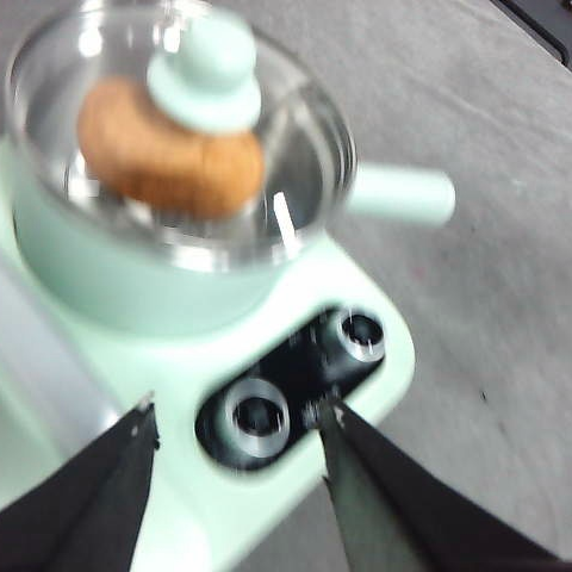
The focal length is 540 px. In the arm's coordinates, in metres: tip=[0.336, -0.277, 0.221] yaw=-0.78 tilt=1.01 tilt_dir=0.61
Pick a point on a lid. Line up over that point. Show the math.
Lid: at (92, 42)
Where the gripper would land: (172, 503)
Error right in the picture ~ -0.061 m
Error up in the picture ~ 0.183 m
Picture right, in the arm's axes = (cos(yaw), sin(yaw)) = (cos(-0.78), sin(-0.78)) = (0.711, -0.703)
Picture up, in the arm's axes = (-sin(yaw), cos(yaw)) = (0.703, 0.711)
Move = error right * picture right + error up * picture up = -0.061 * (0.711, -0.703) + 0.183 * (0.703, 0.711) = (0.085, 0.173) m
Target = tip + move = (0.336, -0.277) + (0.085, 0.173) = (0.421, -0.104) m
Distance to move = sqrt(0.085**2 + 0.173**2) = 0.193 m
Already lined up (within 0.02 m)? 0.193 >= 0.02, so no
